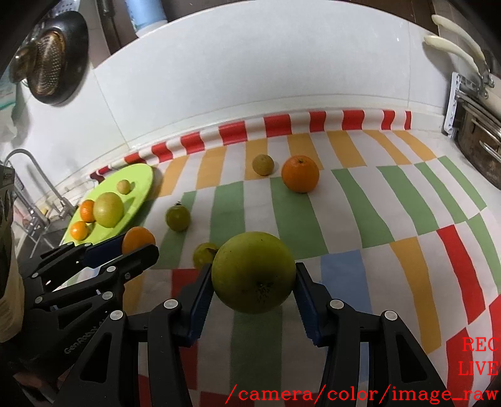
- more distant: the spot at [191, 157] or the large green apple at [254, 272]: the spot at [191, 157]
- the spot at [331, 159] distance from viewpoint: 0.24 m
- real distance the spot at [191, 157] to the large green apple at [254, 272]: 0.28 m
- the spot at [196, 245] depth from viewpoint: 0.19 m
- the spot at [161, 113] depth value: 0.29 m
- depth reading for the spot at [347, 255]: 0.15 m
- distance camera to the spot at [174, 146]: 0.31 m
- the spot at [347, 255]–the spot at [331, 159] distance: 0.15 m
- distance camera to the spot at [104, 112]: 0.26 m
